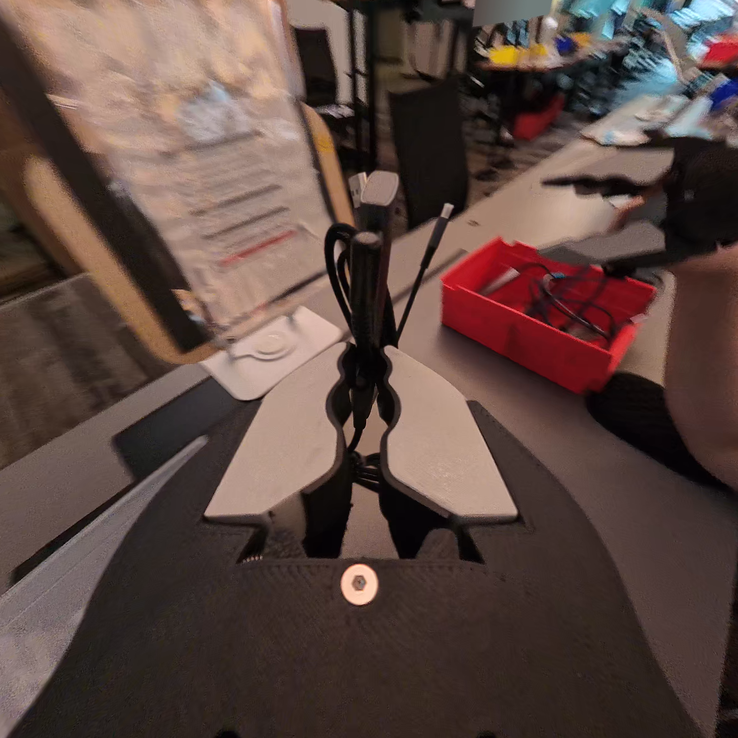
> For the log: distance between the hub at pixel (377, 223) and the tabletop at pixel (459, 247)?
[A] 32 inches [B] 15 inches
[A] 32 inches
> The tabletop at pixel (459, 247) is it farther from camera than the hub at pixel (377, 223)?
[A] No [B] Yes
[B] Yes
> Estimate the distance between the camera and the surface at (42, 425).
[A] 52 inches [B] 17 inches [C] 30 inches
[A] 52 inches
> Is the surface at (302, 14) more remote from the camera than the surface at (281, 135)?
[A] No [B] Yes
[B] Yes
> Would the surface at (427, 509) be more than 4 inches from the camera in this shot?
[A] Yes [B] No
[B] No
